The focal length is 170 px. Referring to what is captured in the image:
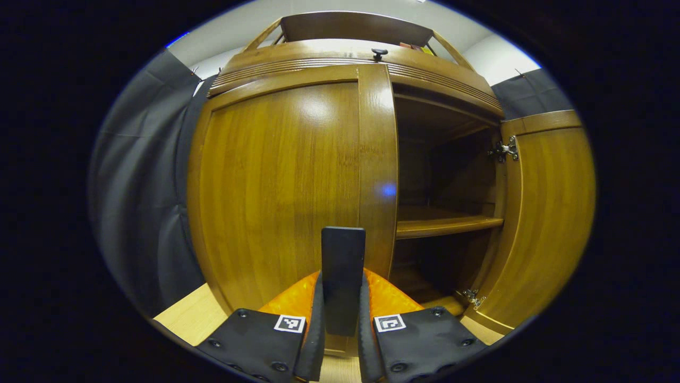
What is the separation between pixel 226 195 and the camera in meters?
0.176

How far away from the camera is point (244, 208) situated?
0.170m

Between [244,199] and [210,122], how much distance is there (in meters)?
0.156

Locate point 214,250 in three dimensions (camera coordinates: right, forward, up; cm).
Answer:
(-18.1, 18.5, -9.4)

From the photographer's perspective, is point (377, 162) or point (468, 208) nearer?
point (377, 162)

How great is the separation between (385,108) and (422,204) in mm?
473

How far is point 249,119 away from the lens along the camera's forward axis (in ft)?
0.537

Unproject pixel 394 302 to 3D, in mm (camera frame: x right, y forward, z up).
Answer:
(33, 76, -72)

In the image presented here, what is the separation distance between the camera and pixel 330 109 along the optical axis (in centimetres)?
14.7

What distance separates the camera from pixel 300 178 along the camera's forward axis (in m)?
0.154

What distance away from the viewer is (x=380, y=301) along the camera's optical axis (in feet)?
0.265

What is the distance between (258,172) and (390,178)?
130 millimetres

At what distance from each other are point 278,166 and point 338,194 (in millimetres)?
68

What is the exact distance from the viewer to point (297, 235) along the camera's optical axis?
0.516 ft

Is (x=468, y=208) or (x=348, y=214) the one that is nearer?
(x=348, y=214)

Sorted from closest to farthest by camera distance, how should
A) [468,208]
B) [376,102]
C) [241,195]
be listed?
[376,102] → [241,195] → [468,208]

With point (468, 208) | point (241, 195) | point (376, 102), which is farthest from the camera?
point (468, 208)

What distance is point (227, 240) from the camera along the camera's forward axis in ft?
0.587

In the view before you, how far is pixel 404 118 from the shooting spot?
0.291 meters

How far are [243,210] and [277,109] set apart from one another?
13.3 cm

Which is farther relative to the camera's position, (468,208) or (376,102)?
(468,208)

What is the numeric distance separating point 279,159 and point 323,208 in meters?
0.069

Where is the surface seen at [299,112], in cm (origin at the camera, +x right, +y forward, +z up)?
(-4.0, 15.1, 9.3)
